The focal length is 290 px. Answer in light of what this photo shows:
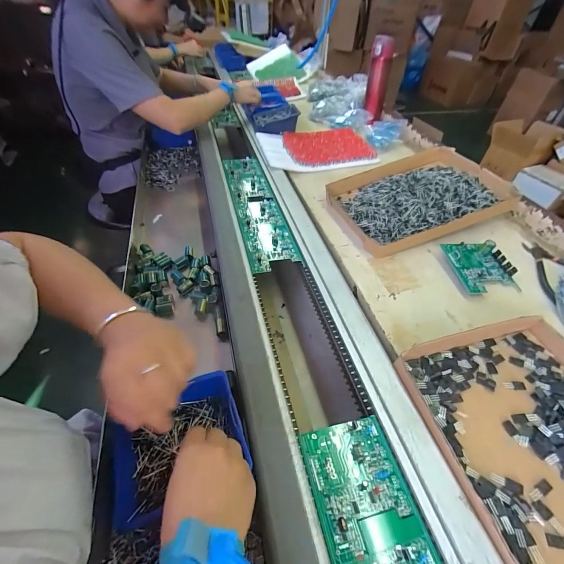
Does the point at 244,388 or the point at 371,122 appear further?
the point at 371,122

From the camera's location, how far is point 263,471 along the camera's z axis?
0.301 meters

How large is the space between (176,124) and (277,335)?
2.269 ft

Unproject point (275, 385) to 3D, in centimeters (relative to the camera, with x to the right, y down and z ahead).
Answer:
(-0.8, 12.7, 35.9)

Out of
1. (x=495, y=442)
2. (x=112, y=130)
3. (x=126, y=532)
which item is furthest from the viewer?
(x=112, y=130)

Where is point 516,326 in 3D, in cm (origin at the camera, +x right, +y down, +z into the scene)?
(33.0, 6.3, 41.6)

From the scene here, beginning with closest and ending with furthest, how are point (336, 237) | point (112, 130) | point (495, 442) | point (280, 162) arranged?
point (495, 442)
point (336, 237)
point (280, 162)
point (112, 130)

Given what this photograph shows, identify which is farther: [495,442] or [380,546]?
[495,442]

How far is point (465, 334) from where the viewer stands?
0.394 m

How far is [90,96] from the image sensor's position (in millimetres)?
867

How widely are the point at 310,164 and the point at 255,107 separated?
0.454m

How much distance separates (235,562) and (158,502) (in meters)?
0.149

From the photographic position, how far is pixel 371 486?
299 millimetres

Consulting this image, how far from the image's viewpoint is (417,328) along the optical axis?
43.9 cm

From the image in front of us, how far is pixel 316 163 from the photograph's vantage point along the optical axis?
810mm

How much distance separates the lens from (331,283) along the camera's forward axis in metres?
0.491

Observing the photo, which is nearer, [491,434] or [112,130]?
[491,434]

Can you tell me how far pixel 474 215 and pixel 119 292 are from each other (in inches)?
23.86

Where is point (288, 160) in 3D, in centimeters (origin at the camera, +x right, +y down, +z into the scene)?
(1.7, -33.9, 82.4)

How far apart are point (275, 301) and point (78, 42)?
86.2 cm

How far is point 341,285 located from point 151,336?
0.313 m

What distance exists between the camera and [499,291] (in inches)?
19.48

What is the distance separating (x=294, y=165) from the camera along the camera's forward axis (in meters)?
0.808
